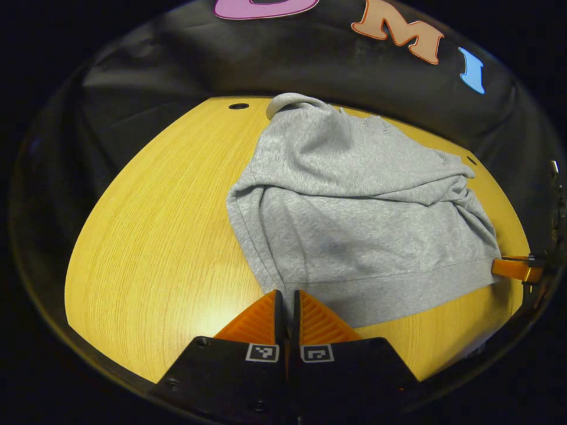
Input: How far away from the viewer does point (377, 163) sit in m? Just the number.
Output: 0.264
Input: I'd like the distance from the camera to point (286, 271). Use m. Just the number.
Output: 0.155
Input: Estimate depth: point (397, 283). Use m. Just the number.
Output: 0.150
